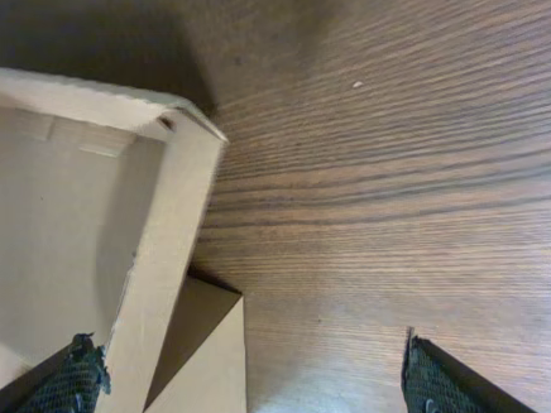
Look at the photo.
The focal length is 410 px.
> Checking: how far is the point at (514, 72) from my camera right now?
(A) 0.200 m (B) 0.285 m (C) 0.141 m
C
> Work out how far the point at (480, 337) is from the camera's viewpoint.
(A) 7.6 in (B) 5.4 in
A
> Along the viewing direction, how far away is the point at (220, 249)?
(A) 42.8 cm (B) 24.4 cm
B
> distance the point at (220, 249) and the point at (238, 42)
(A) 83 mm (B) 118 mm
B
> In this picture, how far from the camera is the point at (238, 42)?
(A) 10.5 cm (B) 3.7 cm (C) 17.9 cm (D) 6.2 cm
C
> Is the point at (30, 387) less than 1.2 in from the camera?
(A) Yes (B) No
B
